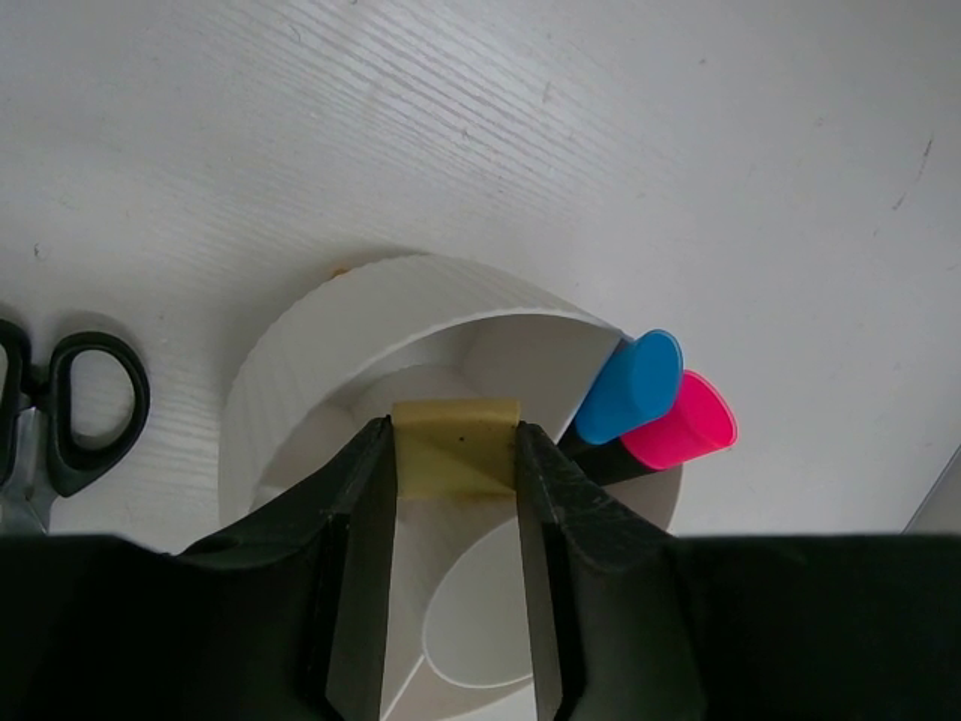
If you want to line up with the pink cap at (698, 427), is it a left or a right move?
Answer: Right.
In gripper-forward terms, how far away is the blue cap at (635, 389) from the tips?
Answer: 0.5 inches.
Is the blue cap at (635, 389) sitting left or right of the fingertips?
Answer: Right.
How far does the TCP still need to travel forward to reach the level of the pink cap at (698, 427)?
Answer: 0.5 inches.
